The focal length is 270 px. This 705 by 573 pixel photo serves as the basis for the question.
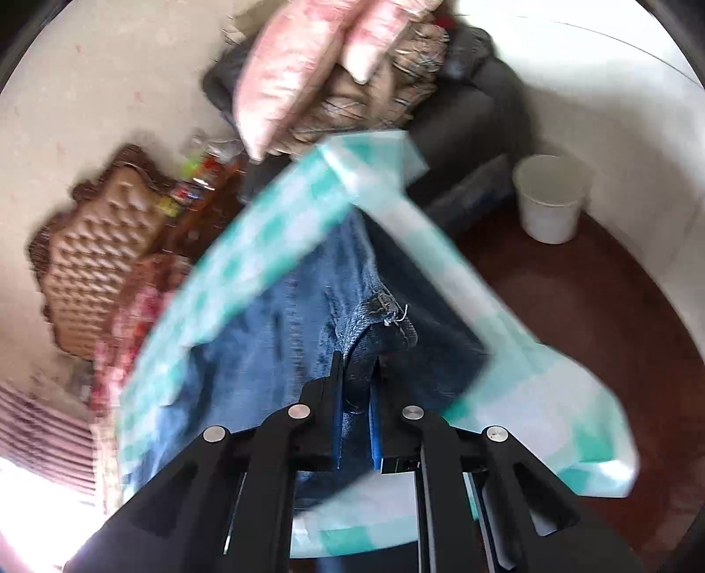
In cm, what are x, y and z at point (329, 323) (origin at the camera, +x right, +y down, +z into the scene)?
(-2.2, 2.8, 23.7)

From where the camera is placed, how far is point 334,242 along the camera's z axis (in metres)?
0.276

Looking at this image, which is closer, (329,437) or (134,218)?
(329,437)

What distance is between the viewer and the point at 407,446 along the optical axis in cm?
6.7

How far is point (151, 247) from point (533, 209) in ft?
6.434

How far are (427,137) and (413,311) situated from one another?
1.908ft

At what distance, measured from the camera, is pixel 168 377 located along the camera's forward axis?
0.466 meters

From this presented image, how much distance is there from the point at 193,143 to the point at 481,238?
151.8 cm

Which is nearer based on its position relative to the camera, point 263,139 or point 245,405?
point 245,405

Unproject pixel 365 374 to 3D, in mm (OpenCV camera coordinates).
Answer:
(4, 33, 104)

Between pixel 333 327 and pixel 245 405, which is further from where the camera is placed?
pixel 245 405

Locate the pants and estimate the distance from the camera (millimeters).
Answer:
(282,334), 275 millimeters

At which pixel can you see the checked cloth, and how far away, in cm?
(520, 378), 15.1 cm

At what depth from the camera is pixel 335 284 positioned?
0.821 feet

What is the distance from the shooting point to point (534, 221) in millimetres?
708

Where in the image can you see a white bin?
(551,203)

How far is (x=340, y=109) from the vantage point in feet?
1.928

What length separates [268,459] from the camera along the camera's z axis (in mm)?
57

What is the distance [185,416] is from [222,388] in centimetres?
13.4

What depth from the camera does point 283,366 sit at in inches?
10.12
